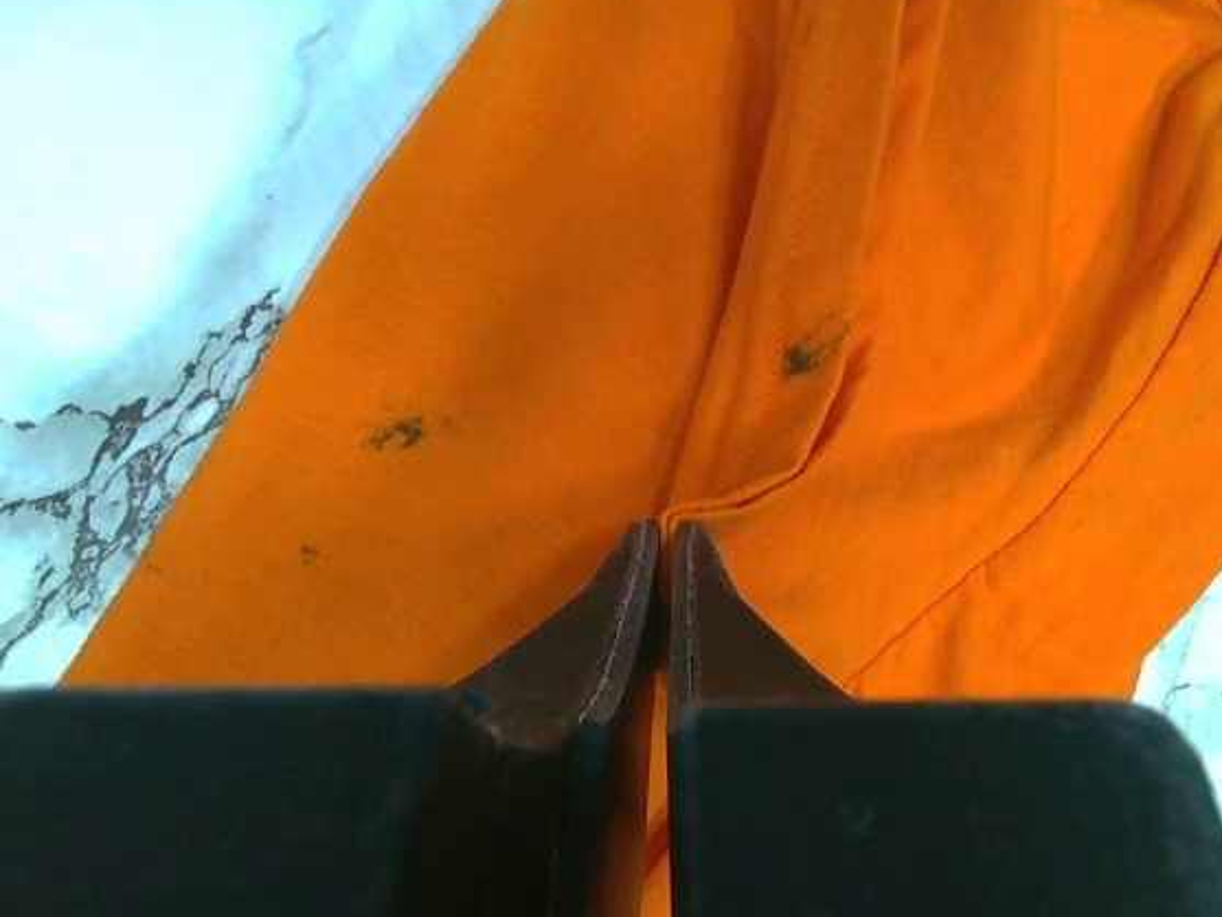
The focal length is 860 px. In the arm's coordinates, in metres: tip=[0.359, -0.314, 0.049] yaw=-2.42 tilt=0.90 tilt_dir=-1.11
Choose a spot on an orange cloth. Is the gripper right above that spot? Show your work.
Orange cloth: pixel (929, 246)
Spot straight below the gripper: (645, 533)
Gap right in the image ~ 0.058 m
Gap up in the image ~ 0.057 m
Image right, in the arm's axes = (cos(yaw), sin(yaw)) = (cos(-2.42), sin(-2.42)) = (-0.751, -0.661)
Image up, in the arm's axes = (-sin(yaw), cos(yaw)) = (0.661, -0.751)
Move = gap right * image right + gap up * image up = 0.058 * (-0.751, -0.661) + 0.057 * (0.661, -0.751) = (-0.006, -0.081) m
New position = tip + move = (0.359, -0.314) + (-0.006, -0.081) = (0.353, -0.395) m
Length of the move = sqrt((-0.006)**2 + (-0.081)**2) = 0.081 m
Lined up (within 0.02 m)? 0.081 >= 0.02, so no
